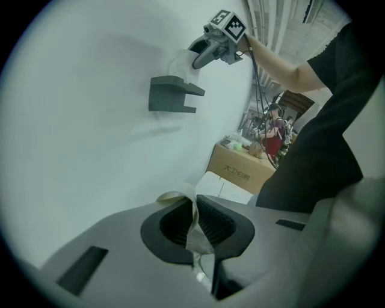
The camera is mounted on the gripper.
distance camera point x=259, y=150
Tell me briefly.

Estimated at 105.0 cm.

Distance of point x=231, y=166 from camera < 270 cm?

Yes

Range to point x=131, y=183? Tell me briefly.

Roughly 29.8 cm from the viewpoint.

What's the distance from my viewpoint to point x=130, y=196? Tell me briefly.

Looks like 31.4 cm.

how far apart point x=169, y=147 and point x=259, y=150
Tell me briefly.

It's about 118.1 cm.

